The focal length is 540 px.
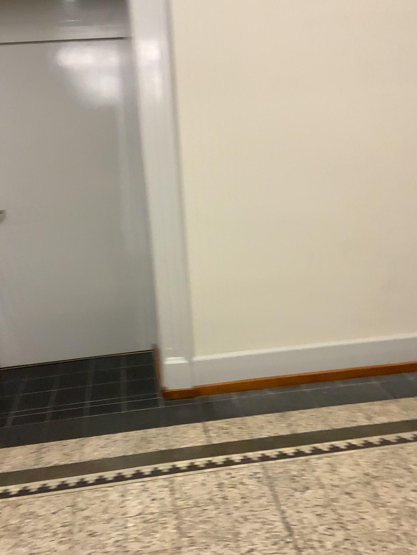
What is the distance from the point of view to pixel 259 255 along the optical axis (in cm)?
295

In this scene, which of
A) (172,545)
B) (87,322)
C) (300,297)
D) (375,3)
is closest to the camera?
(172,545)

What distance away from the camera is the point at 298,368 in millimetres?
3148

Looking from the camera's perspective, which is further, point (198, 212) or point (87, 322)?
point (87, 322)

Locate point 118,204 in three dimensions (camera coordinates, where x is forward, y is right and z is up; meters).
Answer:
(3.38, -0.56, 0.46)

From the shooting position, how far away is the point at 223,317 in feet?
9.88

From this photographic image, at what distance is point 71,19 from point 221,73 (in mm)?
1027

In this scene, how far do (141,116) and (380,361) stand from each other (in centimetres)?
193

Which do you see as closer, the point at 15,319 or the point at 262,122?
the point at 262,122

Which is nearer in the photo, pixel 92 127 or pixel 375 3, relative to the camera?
pixel 375 3

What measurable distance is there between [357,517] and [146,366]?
1744 millimetres

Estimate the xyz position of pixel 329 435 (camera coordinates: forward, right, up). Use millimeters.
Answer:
(2627, 575, -755)

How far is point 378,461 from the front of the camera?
2.43 metres

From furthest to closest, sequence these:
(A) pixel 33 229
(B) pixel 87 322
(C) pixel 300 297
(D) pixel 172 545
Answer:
(B) pixel 87 322, (A) pixel 33 229, (C) pixel 300 297, (D) pixel 172 545

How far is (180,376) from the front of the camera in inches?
119

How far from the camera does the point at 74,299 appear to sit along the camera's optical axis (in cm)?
352

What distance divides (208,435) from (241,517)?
0.58 m

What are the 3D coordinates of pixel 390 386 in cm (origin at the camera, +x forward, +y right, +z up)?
(304, 101, -60)

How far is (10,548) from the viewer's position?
2.03 m

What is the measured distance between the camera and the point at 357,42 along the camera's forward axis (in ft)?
8.90

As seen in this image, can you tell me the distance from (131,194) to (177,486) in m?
1.72

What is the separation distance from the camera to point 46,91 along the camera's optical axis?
10.3 feet

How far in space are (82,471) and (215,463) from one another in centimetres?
60
